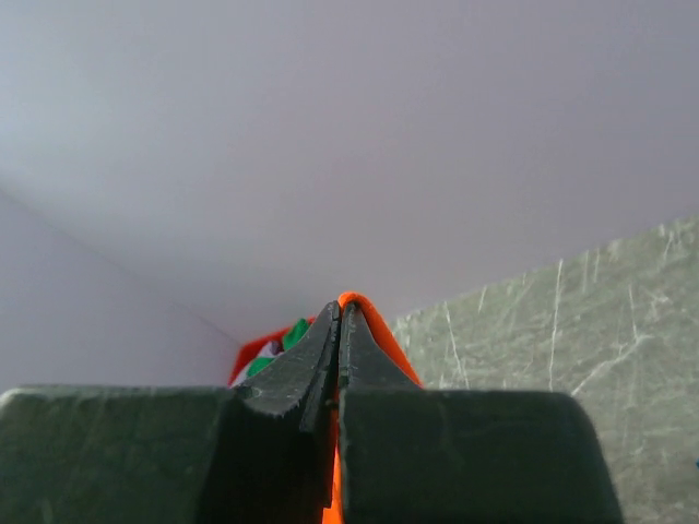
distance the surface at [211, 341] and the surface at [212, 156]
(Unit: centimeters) 56.9 centimeters
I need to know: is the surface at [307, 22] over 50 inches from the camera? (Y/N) N
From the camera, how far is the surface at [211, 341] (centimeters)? 112.0 centimeters
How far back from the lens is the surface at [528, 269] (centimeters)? 82.1 centimeters
